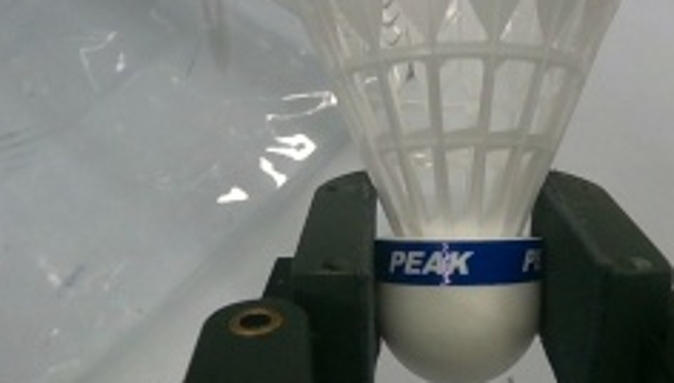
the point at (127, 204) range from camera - 0.266 m
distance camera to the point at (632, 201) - 0.218 m
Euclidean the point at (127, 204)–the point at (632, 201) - 0.200 m
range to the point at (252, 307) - 0.076 m
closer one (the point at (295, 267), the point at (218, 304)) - the point at (295, 267)
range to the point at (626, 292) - 0.071 m
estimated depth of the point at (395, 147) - 0.086 m
